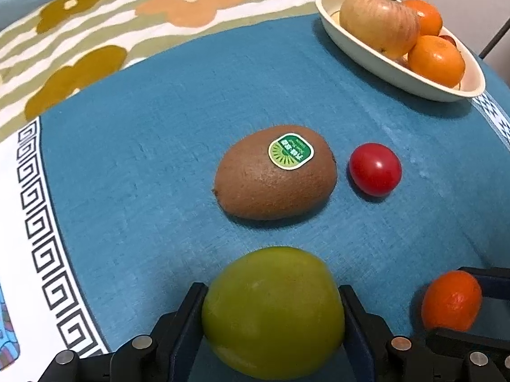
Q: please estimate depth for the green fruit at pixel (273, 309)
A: 84 mm
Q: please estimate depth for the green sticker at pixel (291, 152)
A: 126 mm
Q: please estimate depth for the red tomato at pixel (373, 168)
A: 147 mm
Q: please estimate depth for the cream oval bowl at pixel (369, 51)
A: 177 mm
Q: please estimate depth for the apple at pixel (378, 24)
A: 166 mm
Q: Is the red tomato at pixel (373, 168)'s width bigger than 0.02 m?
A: Yes
